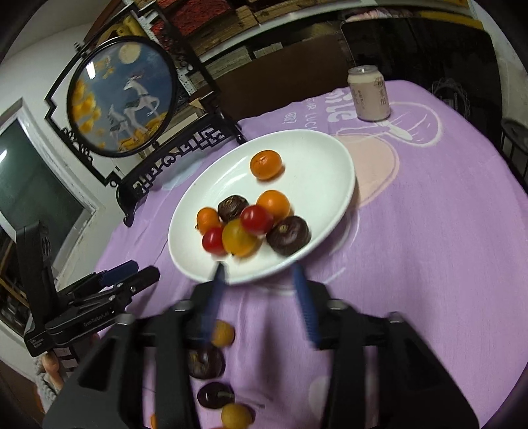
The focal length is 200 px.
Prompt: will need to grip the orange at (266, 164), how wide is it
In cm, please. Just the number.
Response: 5

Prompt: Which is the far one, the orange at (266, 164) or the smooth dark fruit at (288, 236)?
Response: orange

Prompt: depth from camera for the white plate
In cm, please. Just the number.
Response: 24

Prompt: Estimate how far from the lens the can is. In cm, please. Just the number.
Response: 23

